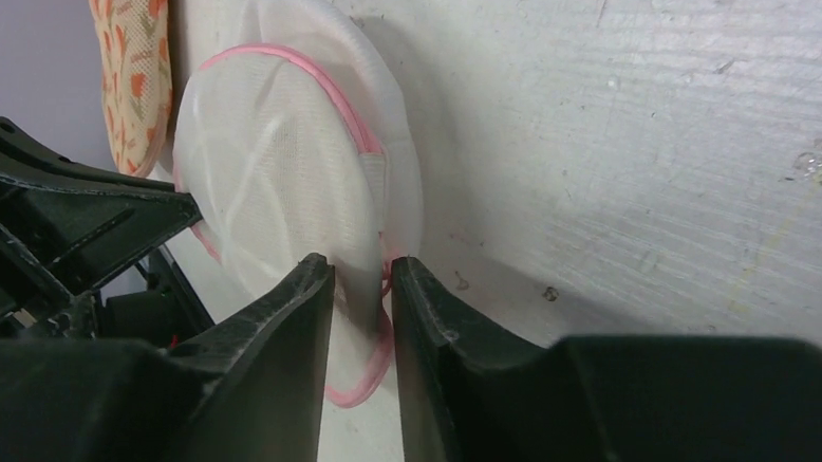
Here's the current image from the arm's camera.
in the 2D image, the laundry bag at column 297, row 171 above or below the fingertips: Above.
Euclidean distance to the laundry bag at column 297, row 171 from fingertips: 0.042 m.
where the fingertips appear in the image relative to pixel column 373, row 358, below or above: Above.
